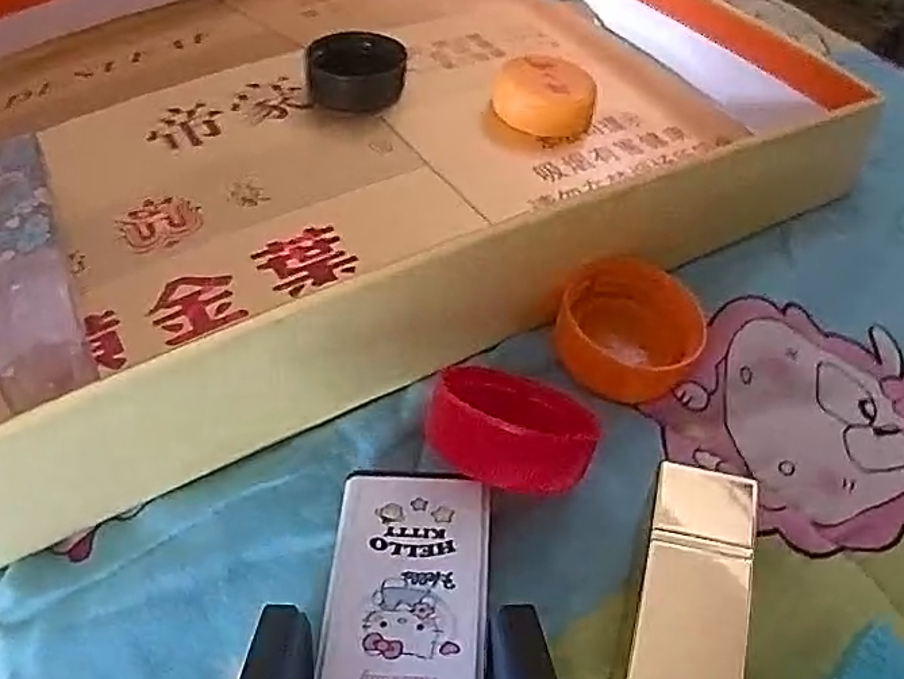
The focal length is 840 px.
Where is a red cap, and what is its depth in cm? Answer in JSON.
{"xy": [510, 429], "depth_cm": 13.3}
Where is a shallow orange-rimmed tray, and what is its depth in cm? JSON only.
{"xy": [287, 353], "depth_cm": 14.0}
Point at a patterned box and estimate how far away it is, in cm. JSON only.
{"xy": [20, 259], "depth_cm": 16.2}
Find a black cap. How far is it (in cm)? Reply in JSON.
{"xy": [356, 72], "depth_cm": 23.2}
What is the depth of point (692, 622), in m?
0.12
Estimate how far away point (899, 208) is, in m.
0.22
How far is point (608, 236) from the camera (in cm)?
16.7
